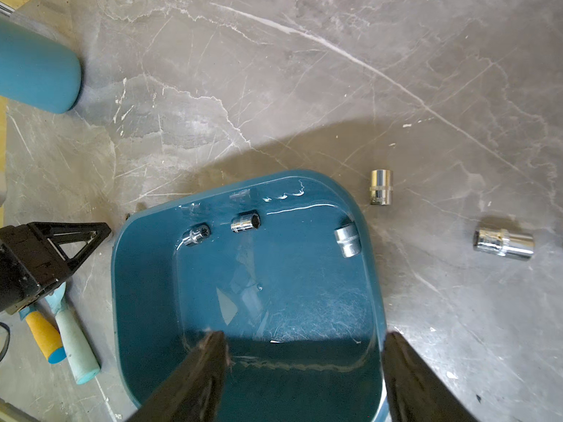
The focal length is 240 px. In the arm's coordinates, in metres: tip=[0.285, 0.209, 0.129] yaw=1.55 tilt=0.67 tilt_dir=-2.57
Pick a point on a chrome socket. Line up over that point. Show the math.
Chrome socket: pixel (503, 243)
Spot straight below the gripper: (355, 280)
Gap right in the image ≈ 0.096 m
Gap up in the image ≈ 0.033 m
Image right, in the arm's axes = (cos(yaw), sin(yaw)) = (cos(1.55), sin(1.55)) = (0.021, 1.000)
Image up, in the arm's axes = (-sin(yaw), cos(yaw)) = (-1.000, 0.021)
Move = gap right × image right + gap up × image up = 0.096 × (0.021, 1.000) + 0.033 × (-1.000, 0.021) = (-0.031, 0.097) m
Goal = tip + move = (0.285, 0.209) + (-0.031, 0.097) = (0.254, 0.306) m
Length of the move = √((-0.031)² + 0.097²) = 0.102 m
Lined up before the move (within 0.02 m)? 0.102 ≥ 0.02, so no
